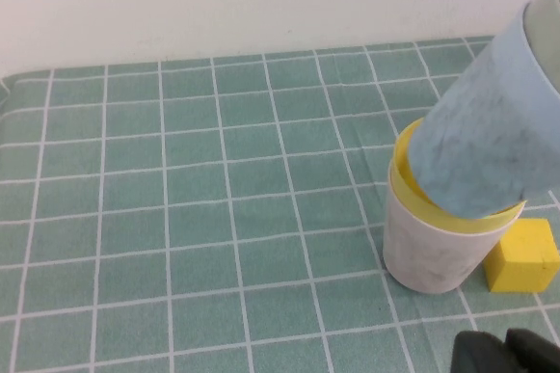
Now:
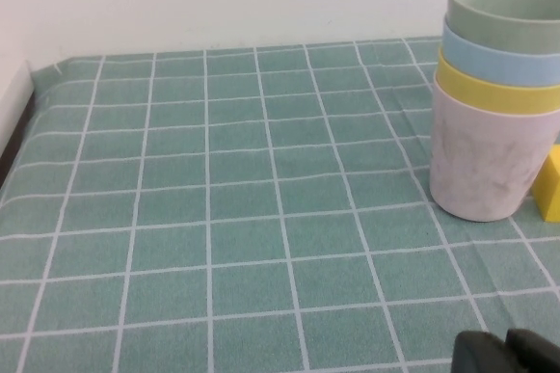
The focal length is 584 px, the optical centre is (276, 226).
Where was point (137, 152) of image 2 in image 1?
[94, 206]
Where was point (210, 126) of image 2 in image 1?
[168, 170]
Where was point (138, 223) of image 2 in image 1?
[99, 300]
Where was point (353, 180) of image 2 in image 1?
[310, 241]
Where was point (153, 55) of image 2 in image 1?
[105, 69]
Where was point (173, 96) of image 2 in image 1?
[128, 129]
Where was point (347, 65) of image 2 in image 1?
[307, 83]
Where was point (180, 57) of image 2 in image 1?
[134, 72]
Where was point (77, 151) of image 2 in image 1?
[32, 206]
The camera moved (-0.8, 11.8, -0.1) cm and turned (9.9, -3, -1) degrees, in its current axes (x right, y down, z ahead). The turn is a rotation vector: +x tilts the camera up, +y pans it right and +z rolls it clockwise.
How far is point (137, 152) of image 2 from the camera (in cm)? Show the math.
Match in image 1: (94, 206)
Lens distortion: small
Without the rotation = (94, 206) rotated by (-9.9, 3, 1) degrees = (125, 304)
Parallax in y = 304 − 152 = 152 px
Pixels from centre = 304 − 226 = 78 px
Depth = (focal length × move down − pixels from centre × move ahead) / parallax = (584 × 11.8 − 78 × (-0.1)) / 152 = (6891.2 − (-7.8)) / 152 = 6899 / 152 = 45.4 cm
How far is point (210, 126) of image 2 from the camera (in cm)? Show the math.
Match in image 1: (168, 170)
Lens distortion: small
Without the rotation = (168, 170) rotated by (-9.9, 3, 1) degrees = (200, 270)
Parallax in y = 270 − 126 = 144 px
Pixels from centre = 270 − 226 = 44 px
Depth = (focal length × move down − pixels from centre × move ahead) / parallax = (584 × 11.8 − 44 × (-0.1)) / 144 = (6891.2 − (-4.4)) / 144 = 6895.6 / 144 = 47.9 cm
